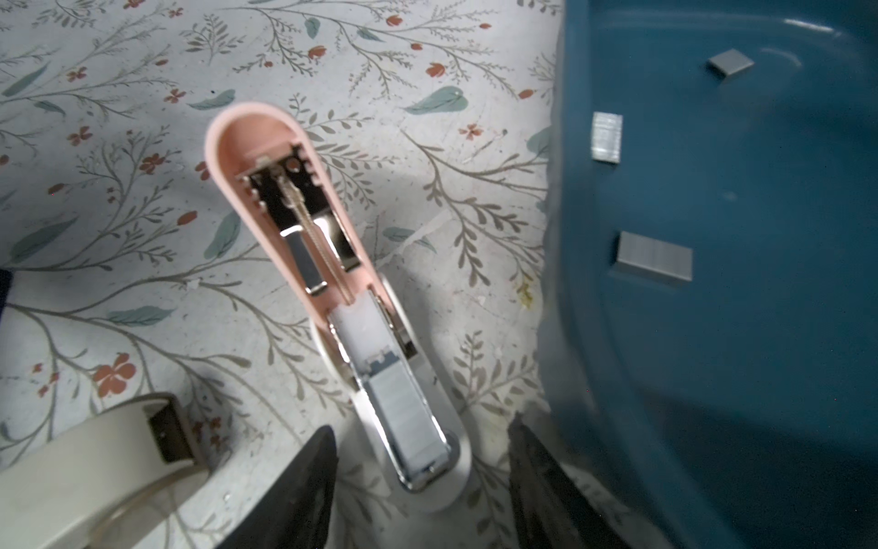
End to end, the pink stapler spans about four inches.
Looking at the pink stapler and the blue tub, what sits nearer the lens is the pink stapler.
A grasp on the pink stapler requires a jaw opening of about one inch.
